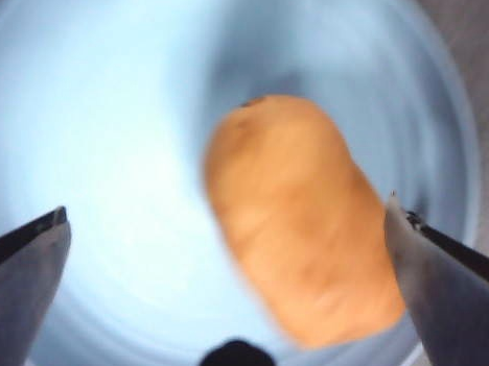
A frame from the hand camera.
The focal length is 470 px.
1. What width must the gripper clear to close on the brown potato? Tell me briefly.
Best guess: 0.051 meters.
